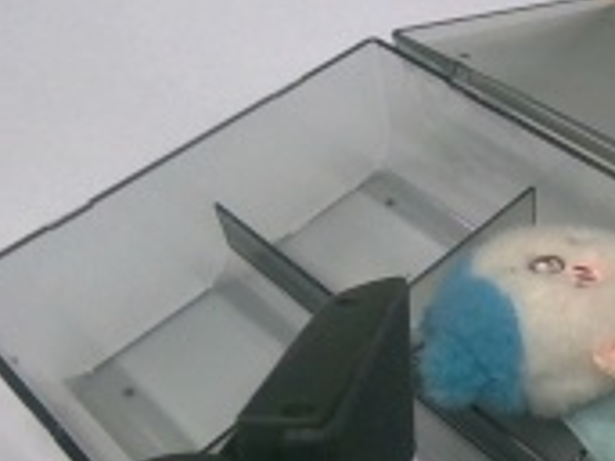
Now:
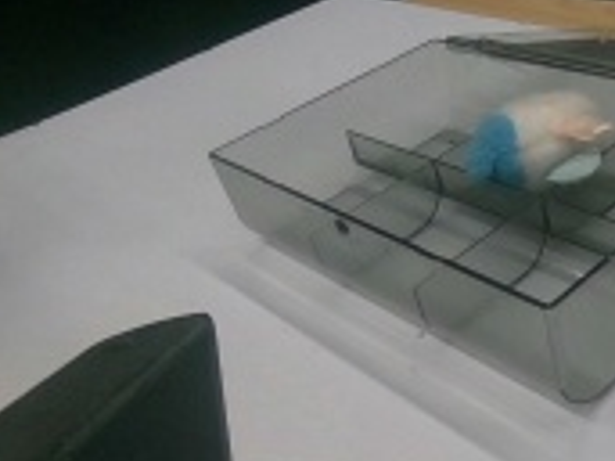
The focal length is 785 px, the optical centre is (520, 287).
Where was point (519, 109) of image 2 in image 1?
[530, 287]
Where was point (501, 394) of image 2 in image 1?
out of view
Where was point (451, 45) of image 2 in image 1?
[402, 57]
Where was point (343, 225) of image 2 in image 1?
out of view
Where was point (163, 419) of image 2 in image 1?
on the gripper
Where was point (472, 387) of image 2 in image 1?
out of view
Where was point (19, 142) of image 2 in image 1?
out of view
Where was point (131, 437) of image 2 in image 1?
on the gripper
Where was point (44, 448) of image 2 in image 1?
on the gripper
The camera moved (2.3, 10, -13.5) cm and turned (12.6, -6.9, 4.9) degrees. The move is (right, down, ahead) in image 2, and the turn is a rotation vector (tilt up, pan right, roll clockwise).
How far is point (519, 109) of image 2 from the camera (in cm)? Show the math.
In image 1: (530, 287)
Lens distortion: small
Corrected for the turn = (530, 287) rotated by (-12.6, 6.9, -4.9) degrees = (634, 458)
Disparity in y = 458 - 109 = 349 px
Pixels from centre = 458 - 287 = 171 px
Depth = (focal length × move down - pixels from centre × move ahead) / disparity = (785 × 10 - 171 × (-13.5)) / 349 = (7850 - (-2308.5)) / 349 = 10158.5 / 349 = 29.1 cm
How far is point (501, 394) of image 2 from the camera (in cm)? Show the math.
In image 1: out of view, so can't triangulate
Depth ≈ 23.9 cm
